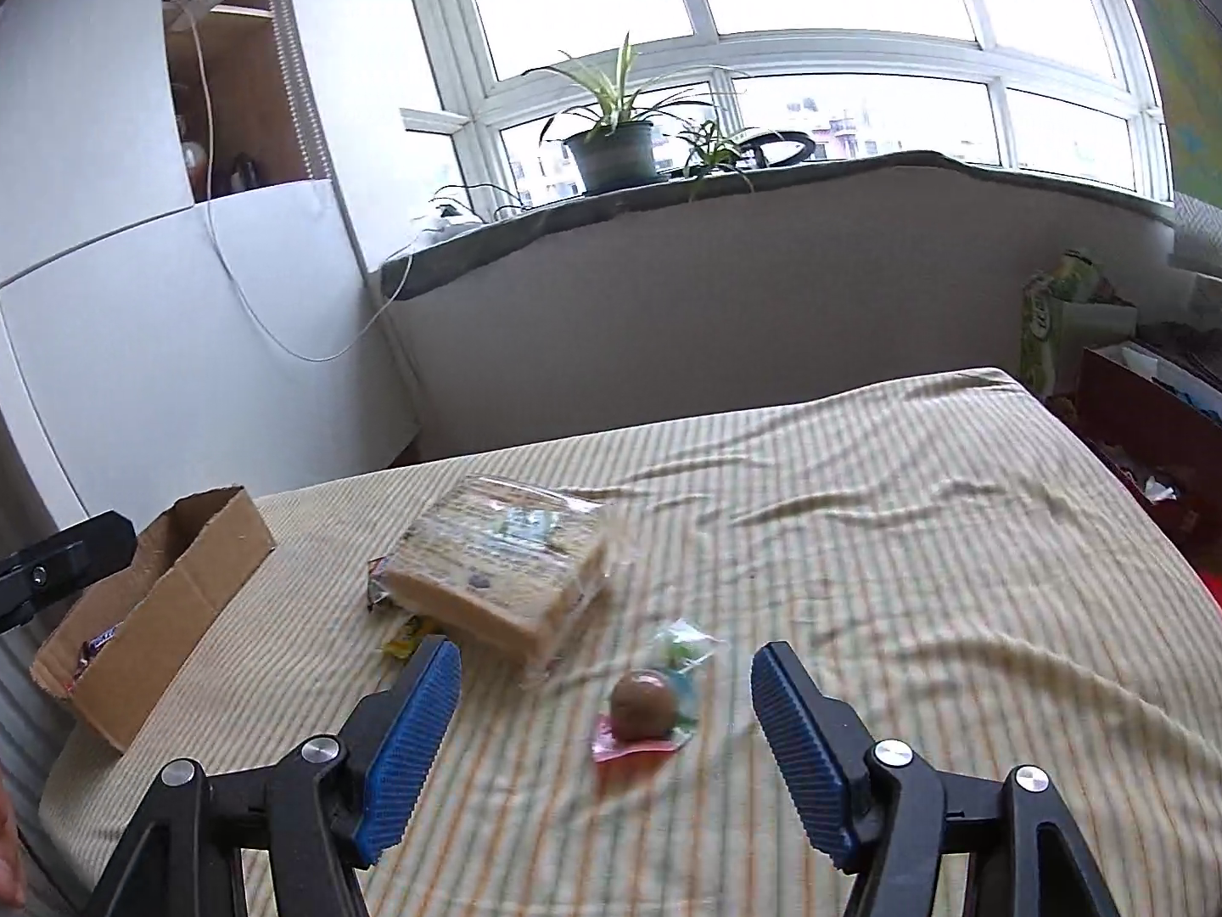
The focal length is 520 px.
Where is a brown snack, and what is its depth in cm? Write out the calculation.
Pixel: (642, 701)
Edge pixels: (610, 707), (677, 703)
Apparent size = sqrt((677 - 610)**2 + (707 - 703)**2) = 67 px
True size ~ 2.5 cm
Distance from the camera = focal length * true size / apparent size = 520 * 2.5 / 67 = 19.4 cm
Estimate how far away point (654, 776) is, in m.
0.172
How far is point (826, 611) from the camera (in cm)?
21.5
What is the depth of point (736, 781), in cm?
16.2
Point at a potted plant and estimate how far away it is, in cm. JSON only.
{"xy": [614, 153], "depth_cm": 67.5}
